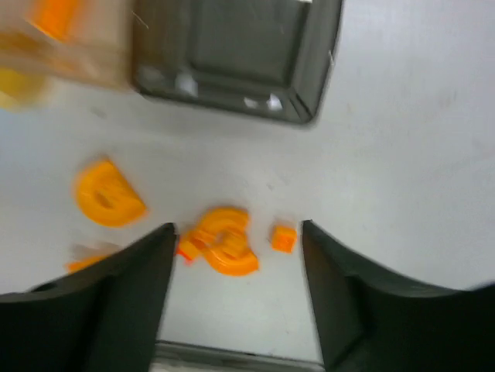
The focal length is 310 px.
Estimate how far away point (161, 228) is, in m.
0.132
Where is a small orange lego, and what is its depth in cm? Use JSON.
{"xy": [284, 236], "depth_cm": 22.5}
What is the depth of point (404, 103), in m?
0.191
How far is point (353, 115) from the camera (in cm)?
19.5
